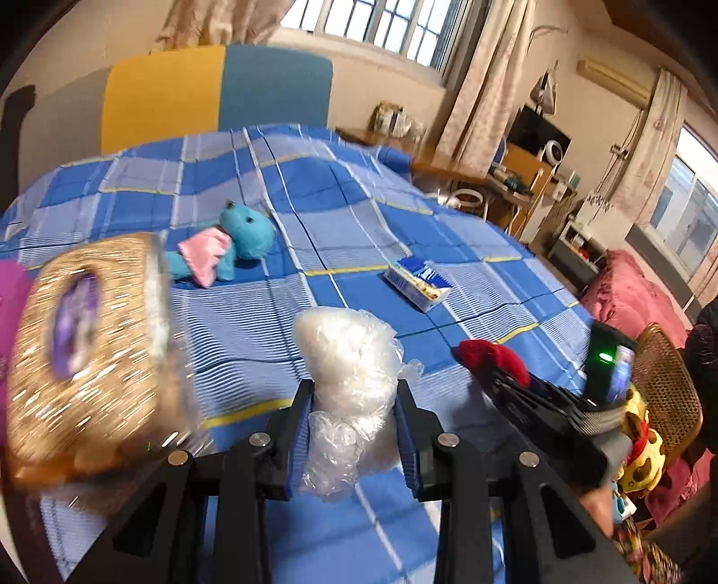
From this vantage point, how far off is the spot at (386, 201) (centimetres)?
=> 48.0 centimetres
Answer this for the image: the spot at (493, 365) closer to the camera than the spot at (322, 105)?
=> Yes
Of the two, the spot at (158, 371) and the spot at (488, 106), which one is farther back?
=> The spot at (488, 106)
